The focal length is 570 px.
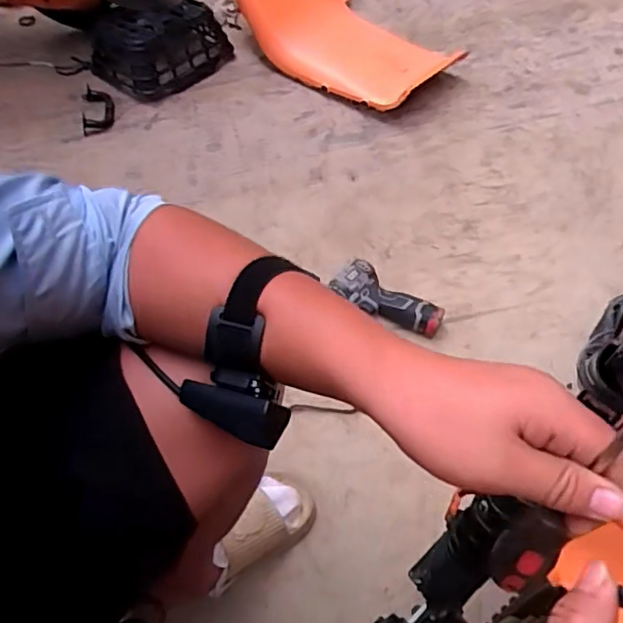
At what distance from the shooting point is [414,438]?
284mm

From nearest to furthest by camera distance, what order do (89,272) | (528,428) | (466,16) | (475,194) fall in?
(528,428) → (89,272) → (475,194) → (466,16)

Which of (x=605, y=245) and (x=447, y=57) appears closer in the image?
(x=605, y=245)

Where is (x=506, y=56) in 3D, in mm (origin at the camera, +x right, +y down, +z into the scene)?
(553, -723, 1620)

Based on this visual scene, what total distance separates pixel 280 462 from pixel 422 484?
22.2 centimetres

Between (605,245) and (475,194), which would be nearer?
(605,245)

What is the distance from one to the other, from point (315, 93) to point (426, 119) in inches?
11.89

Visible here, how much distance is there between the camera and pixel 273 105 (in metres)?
1.474

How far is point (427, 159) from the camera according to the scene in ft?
4.490

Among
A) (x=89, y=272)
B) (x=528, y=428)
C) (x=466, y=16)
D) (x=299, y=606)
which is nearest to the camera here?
(x=528, y=428)

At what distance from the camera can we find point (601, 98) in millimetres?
1536

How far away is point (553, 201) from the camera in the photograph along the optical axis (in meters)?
1.284

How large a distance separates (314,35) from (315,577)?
137.2cm

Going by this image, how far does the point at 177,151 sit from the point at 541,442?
1275mm

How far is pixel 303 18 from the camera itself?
1.561 m

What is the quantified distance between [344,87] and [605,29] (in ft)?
2.950

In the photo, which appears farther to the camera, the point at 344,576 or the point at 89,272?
the point at 344,576

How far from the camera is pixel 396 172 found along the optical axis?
1386mm

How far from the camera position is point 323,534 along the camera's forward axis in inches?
33.07

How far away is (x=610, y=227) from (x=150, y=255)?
3.675ft

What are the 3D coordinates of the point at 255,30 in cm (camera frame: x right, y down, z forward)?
(-16.0, -80.5, 163.3)

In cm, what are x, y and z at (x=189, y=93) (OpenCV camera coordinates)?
(-31.8, -56.9, 148.9)

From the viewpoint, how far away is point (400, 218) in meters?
1.284
